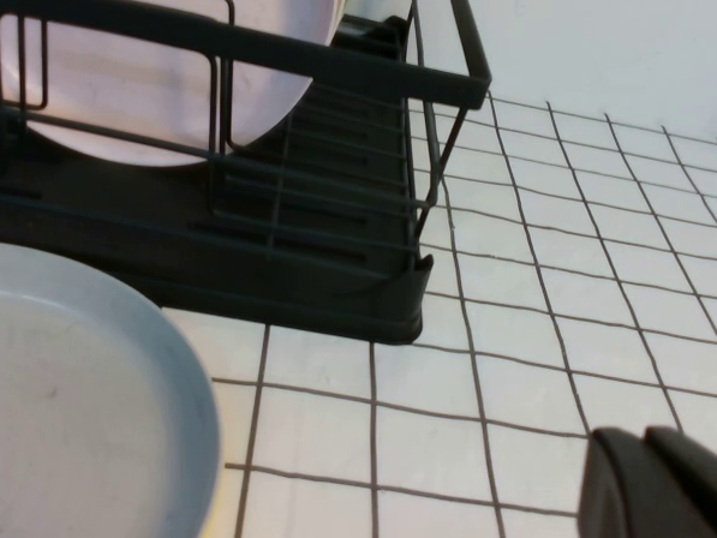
**Question:** Is it pixel (x=209, y=483) or pixel (x=244, y=418) that's farther from the camera? Format: JSON
**Answer:** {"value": "pixel (x=244, y=418)"}

**Question:** farther from camera: pixel (x=511, y=482) or pixel (x=171, y=111)? Format: JSON
**Answer:** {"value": "pixel (x=171, y=111)"}

**Question:** Looking at this photo, what's the depth of pixel (x=478, y=516)? Report lengths in centimetres. Format: JSON
**Answer:** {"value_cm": 27.8}

**Question:** Identify whichever of pixel (x=369, y=87) and pixel (x=573, y=36) lies farther from the camera. Format: JSON
**Answer:** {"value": "pixel (x=573, y=36)"}

**Question:** I want to know how far pixel (x=511, y=482) is from pixel (x=244, y=418). Report lengths in centimetres. Format: JSON
**Answer:** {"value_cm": 11.0}

**Question:** distance from pixel (x=478, y=516) to pixel (x=369, y=87)? Report lengths in centimetres. Format: JSON
**Answer:** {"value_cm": 16.6}

**Question:** How far apart are pixel (x=171, y=111) and pixel (x=573, y=36) in real space, point to point? Report lengths in centimetres. Format: JSON
**Answer:** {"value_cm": 30.8}

